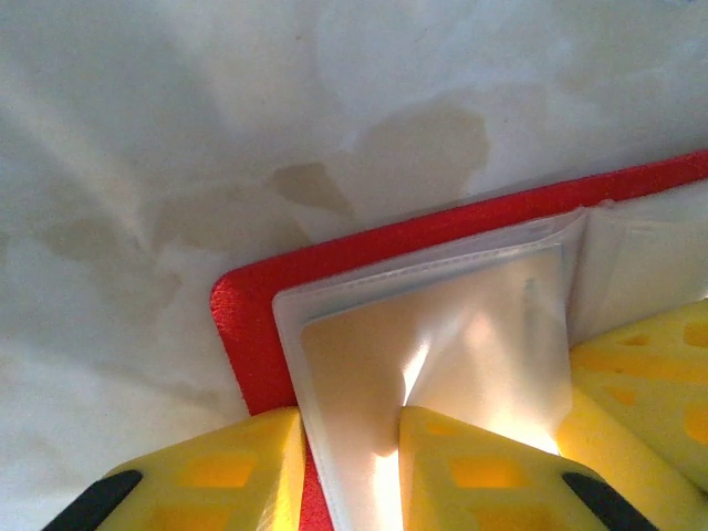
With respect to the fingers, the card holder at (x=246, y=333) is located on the left.
